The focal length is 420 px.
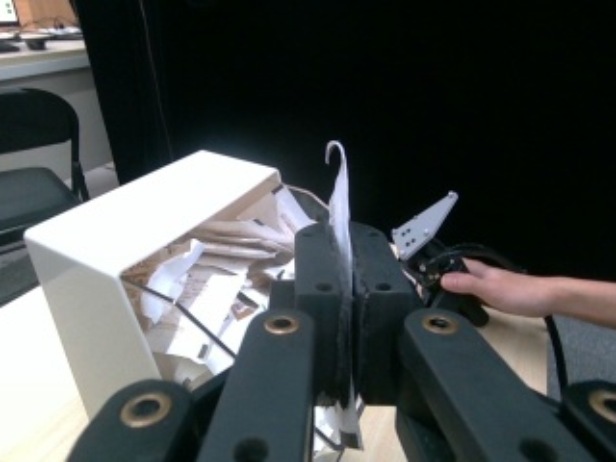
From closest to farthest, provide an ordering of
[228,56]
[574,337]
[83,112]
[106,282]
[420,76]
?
[106,282]
[420,76]
[228,56]
[574,337]
[83,112]

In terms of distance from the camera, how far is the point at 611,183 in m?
0.674

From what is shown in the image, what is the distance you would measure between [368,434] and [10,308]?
1.441 ft

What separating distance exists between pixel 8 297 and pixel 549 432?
5.773 feet

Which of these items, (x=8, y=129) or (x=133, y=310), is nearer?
(x=133, y=310)

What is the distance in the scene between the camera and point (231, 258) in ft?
0.849

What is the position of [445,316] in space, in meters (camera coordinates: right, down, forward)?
(0.024, 0.015, 0.075)

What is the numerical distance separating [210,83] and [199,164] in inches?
38.11

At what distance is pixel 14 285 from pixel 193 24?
1.138 m

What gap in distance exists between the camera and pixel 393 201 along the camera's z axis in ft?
3.053

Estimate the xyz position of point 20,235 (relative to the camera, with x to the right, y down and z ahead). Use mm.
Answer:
(-785, 13, 1110)

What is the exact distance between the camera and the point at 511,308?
0.463 metres

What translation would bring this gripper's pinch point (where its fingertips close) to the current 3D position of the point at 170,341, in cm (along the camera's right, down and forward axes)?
(-7.4, 4.7, 8.9)

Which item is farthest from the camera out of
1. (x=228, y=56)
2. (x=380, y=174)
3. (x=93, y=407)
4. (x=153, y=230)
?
(x=228, y=56)

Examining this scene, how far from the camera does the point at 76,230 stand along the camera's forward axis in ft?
0.653

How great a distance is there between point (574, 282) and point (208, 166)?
40.9cm

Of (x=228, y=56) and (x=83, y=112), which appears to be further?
(x=83, y=112)

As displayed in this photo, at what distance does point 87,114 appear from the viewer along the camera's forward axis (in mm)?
1673

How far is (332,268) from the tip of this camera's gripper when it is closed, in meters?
0.025

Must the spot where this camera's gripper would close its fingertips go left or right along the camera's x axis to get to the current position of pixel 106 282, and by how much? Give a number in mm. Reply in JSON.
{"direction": "left", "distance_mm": 94}

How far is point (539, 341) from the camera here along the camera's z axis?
0.517 metres

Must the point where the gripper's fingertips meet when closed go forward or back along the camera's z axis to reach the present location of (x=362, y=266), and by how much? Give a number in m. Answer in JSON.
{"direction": "back", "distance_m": 0.026}

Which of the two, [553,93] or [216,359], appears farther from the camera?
[553,93]

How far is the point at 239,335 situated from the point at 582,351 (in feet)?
5.337

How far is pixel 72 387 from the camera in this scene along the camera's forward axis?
1.340ft

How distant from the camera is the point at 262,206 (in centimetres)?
28.1

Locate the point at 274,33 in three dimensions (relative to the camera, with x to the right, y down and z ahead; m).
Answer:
(-0.078, -0.457, 0.963)
